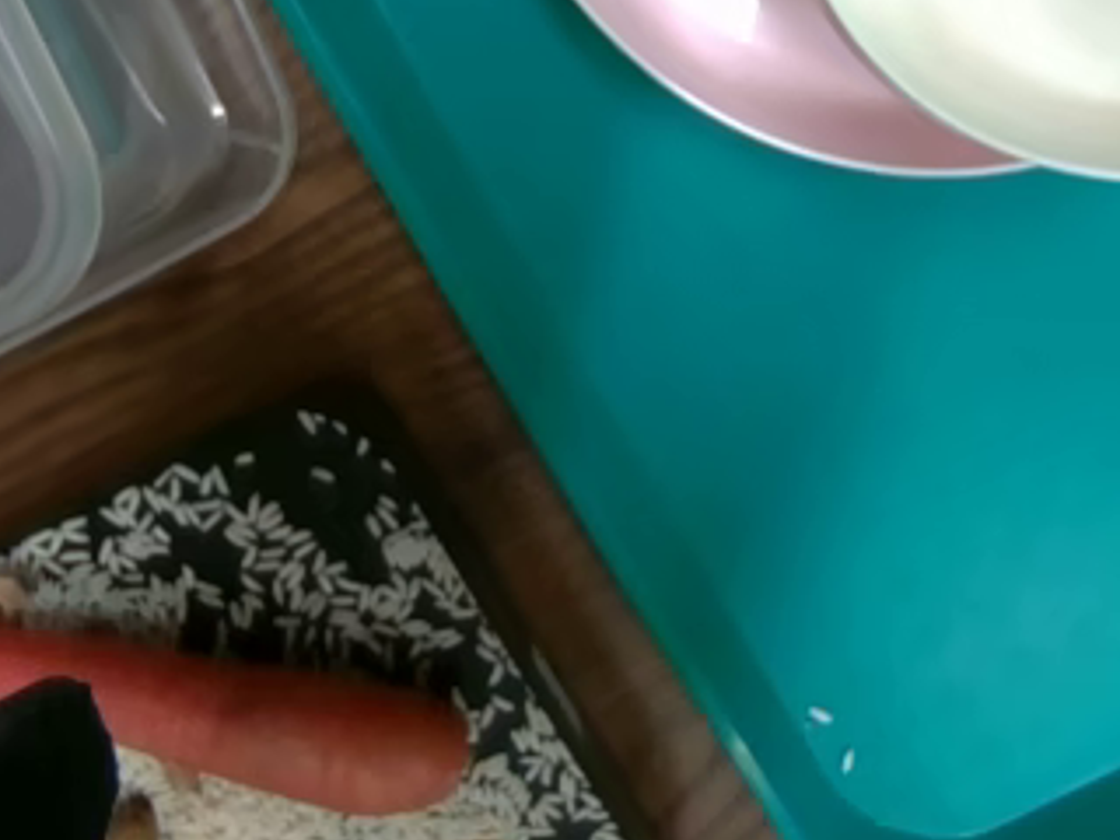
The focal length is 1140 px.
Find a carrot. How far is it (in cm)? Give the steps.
Location: (327, 740)
Edge pixels: (158, 754), (182, 656)
Size in the image = sqrt((182 - 158)**2 + (754 - 656)**2) = 101 px
Physical size ~ 2.1 cm
Depth = focal length * physical size / size in the image = 1140 * 2.1 / 101 = 23.7 cm
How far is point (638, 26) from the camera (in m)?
0.224
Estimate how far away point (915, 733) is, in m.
0.280
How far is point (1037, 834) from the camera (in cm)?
28.5
